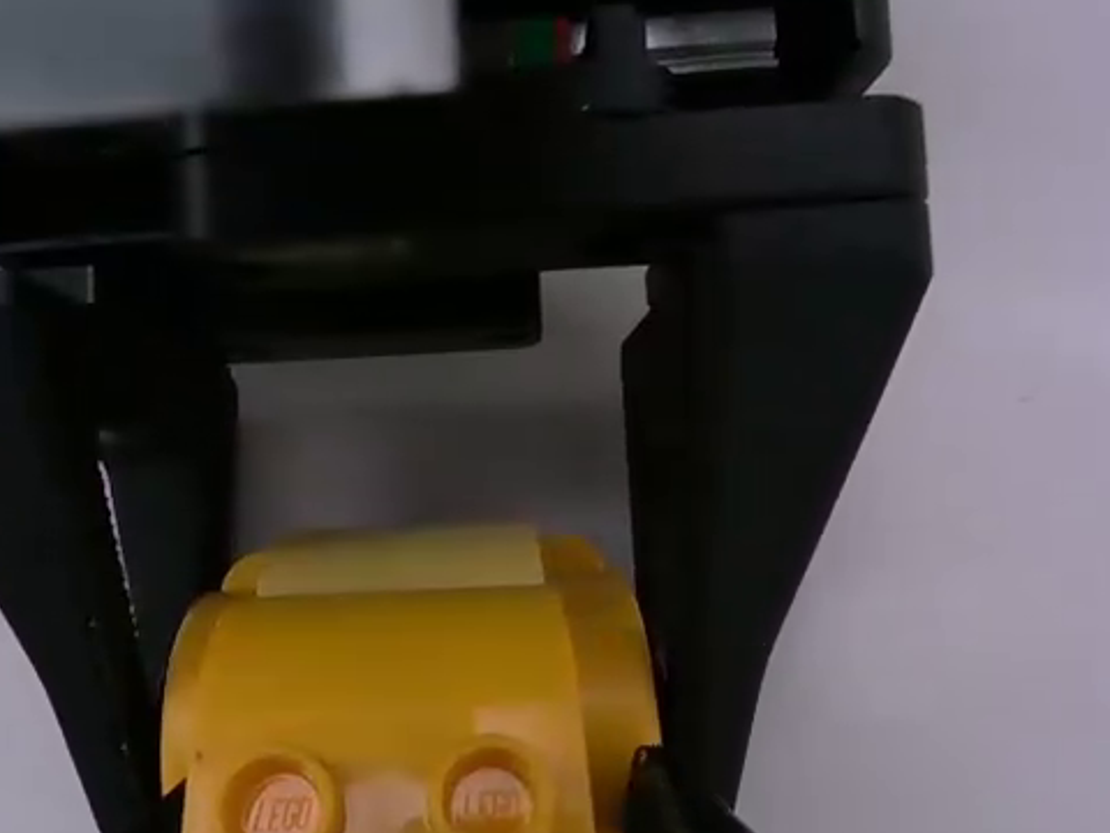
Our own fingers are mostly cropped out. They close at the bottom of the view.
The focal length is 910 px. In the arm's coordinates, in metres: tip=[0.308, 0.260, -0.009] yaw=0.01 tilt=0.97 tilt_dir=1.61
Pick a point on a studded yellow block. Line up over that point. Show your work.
Studded yellow block: at (410, 716)
Where the gripper would land: (441, 804)
Gap right in the image ≈ -0.002 m
Gap up in the image ≈ 0.003 m
Image right, in the arm's axes = (cos(yaw), sin(yaw)) = (cos(0.01), sin(0.01)) = (1.000, 0.010)
Image up, in the arm's axes = (-sin(yaw), cos(yaw)) = (-0.010, 1.000)
Move = gap right × image right + gap up × image up = -0.002 × (1.000, 0.010) + 0.003 × (-0.010, 1.000) = (-0.002, 0.003) m
Target = tip + move = (0.308, 0.260) + (-0.002, 0.003) = (0.306, 0.263) m
Distance to move = √((-0.002)² + 0.003²) = 0.004 m
Lined up already (within 0.02 m)? 0.004 < 0.02, so yes
